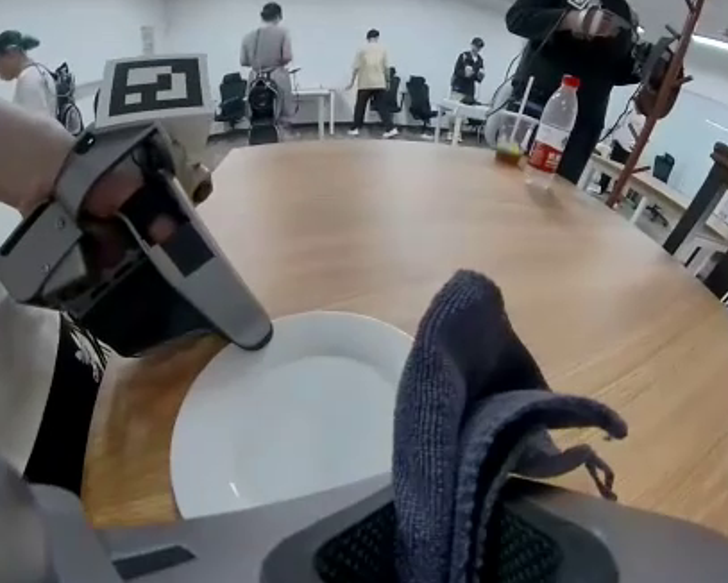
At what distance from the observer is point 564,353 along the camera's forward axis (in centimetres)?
16.3

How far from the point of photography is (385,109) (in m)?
4.489

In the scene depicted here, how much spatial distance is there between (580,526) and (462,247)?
26.2cm

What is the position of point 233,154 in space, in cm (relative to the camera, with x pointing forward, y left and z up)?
(57.2, 28.6, 29.2)

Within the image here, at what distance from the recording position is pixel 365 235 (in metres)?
0.288

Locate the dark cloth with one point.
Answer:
(464, 406)

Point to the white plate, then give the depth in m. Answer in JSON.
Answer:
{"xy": [285, 421], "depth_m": 0.140}

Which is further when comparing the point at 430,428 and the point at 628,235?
the point at 628,235

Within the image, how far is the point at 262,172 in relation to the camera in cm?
45.6

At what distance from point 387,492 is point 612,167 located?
181.4 cm

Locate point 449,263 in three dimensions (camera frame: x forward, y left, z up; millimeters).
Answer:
(249, -79, 28)

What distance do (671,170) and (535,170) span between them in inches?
209.45

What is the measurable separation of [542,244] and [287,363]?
309 millimetres

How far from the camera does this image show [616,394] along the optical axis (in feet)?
0.429

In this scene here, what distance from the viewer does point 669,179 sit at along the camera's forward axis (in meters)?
2.683

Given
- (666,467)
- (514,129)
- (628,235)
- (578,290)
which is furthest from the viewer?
(514,129)

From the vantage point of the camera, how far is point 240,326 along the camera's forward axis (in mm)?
157

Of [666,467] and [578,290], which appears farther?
[578,290]

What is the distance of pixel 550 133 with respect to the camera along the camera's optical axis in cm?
40.7
